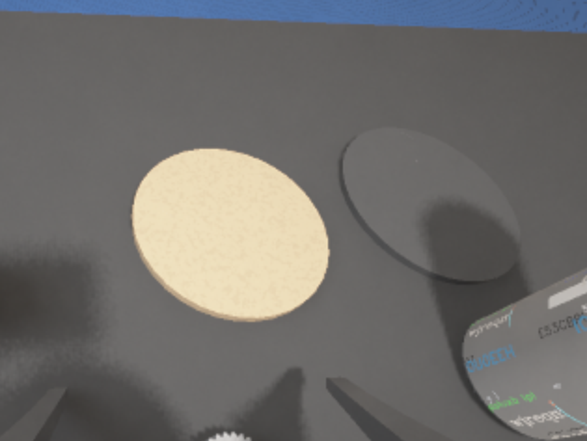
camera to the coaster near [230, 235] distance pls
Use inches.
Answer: It's about 7.5 inches away.
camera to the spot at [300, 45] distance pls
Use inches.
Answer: It's about 12.4 inches away.
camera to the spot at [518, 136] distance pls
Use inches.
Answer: It's about 13.8 inches away.
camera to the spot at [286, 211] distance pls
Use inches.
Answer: It's about 8.4 inches away.
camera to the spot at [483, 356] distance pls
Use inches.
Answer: It's about 7.7 inches away.
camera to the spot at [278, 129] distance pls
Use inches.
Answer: It's about 10.0 inches away.
